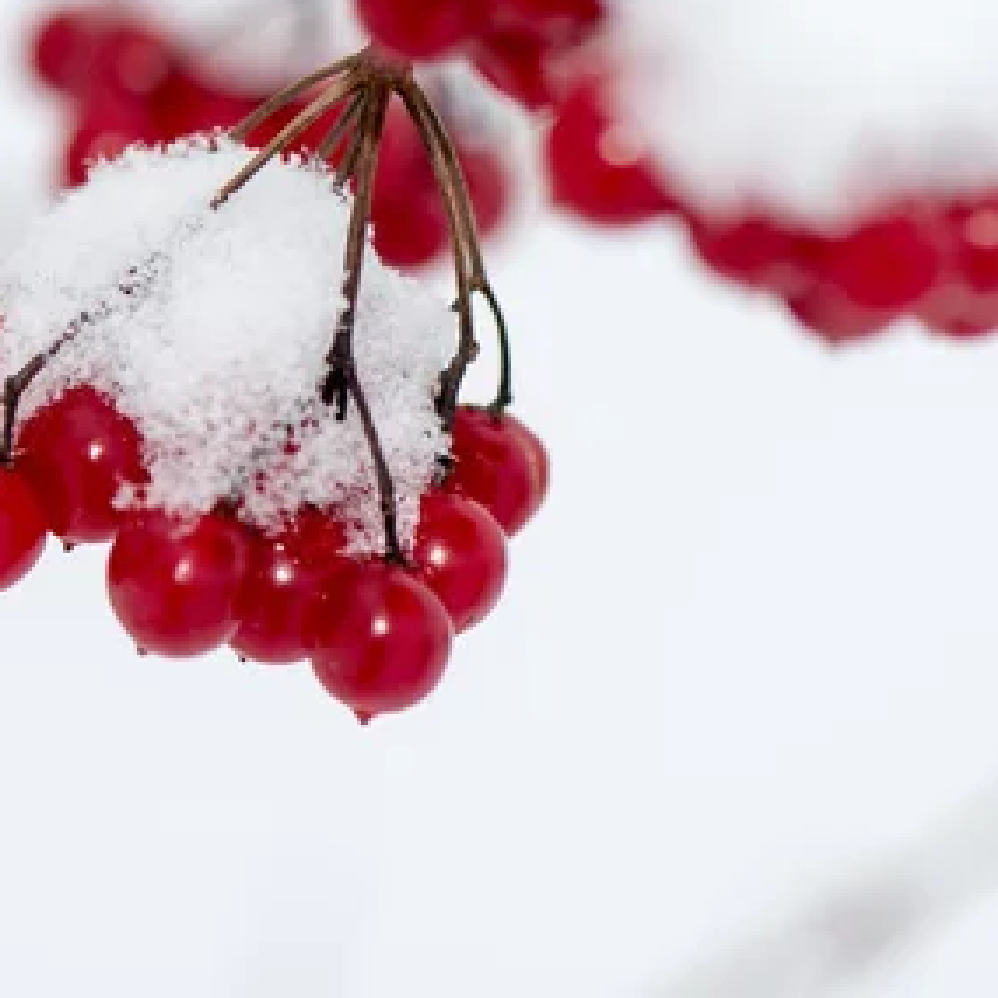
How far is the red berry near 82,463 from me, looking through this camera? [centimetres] approximately 17.3 centimetres
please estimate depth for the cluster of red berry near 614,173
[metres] approximately 0.186 metres
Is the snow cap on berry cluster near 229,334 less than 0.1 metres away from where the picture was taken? no
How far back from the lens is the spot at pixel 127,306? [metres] approximately 0.175 metres
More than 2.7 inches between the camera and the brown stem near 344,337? yes
